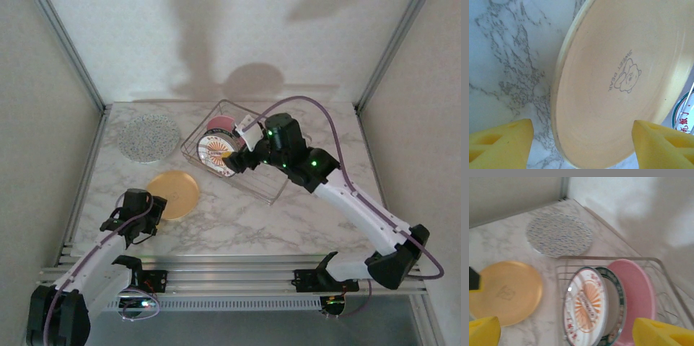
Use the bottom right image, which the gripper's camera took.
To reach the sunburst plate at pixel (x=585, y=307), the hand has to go right.
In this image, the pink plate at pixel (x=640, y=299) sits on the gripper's right.
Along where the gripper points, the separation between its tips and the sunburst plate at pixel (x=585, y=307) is 210mm.
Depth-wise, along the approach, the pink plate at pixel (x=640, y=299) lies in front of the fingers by 176mm.
